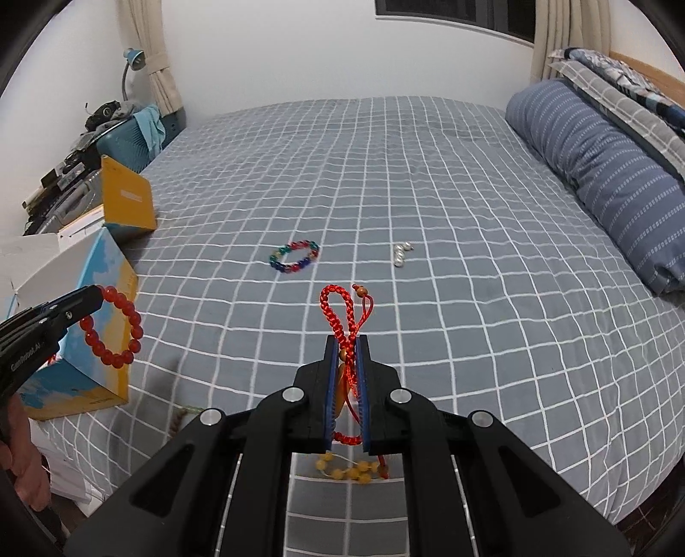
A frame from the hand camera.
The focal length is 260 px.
Query: How far is the point at (x=330, y=100) from where the picture was taken, in m? Return JSON.
Result: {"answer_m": 0.908}
Query: How far is the point at (x=505, y=373) from where the picture was taken, in m? Return JSON.
Result: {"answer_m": 0.221}
Query: How far is the point at (x=421, y=85) from where the picture was taken, in m? Return JSON.
Result: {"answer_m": 0.850}
Query: How far is the point at (x=569, y=225) from where the picture was taken, in m? Return JSON.
Result: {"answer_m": 0.390}
Query: How far is the point at (x=361, y=54) from where the picture was taken, in m? Return JSON.
Result: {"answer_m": 0.774}
Query: How far is the point at (x=204, y=325) from where the picture was taken, in m? Return JSON.
Result: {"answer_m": 0.282}
